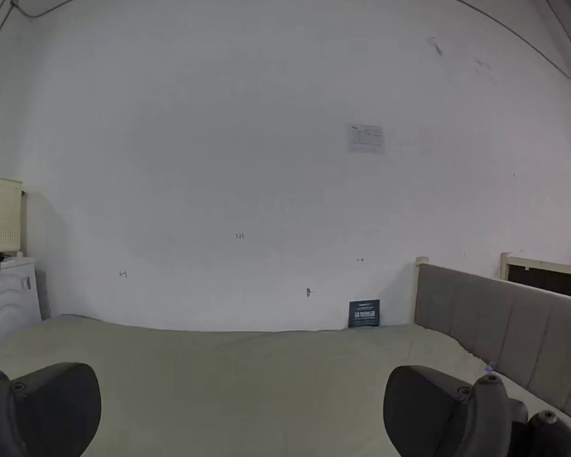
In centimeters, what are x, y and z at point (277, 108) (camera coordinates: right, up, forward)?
(-2.7, 64.8, 129.2)

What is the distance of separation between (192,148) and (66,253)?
998 mm

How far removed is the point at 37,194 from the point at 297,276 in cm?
173.9

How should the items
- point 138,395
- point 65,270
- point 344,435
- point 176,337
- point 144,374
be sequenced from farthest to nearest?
point 65,270, point 176,337, point 144,374, point 138,395, point 344,435

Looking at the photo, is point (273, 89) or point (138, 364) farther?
point (273, 89)

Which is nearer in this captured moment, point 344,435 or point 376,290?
point 344,435

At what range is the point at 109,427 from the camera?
0.390 metres

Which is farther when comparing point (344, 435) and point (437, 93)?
point (437, 93)

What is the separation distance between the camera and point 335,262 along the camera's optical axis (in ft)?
4.279

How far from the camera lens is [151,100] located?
121.4 centimetres

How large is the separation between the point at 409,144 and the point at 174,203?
4.475 feet

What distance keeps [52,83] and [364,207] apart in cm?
228.4

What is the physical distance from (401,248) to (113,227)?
1.595 meters

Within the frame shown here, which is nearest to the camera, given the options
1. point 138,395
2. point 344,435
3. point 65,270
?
point 344,435

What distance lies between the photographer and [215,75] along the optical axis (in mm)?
1258

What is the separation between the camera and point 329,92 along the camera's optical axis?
132.6 centimetres

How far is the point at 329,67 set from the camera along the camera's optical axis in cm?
133.2

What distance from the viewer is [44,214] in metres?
1.117

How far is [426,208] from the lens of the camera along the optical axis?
1.373 m

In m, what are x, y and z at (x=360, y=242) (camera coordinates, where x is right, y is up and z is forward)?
(0.398, -0.069, 1.322)

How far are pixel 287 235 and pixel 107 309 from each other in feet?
3.610

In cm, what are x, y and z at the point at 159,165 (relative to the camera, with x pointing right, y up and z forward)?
(-65.5, 34.6, 121.6)

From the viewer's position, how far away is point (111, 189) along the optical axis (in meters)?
1.181
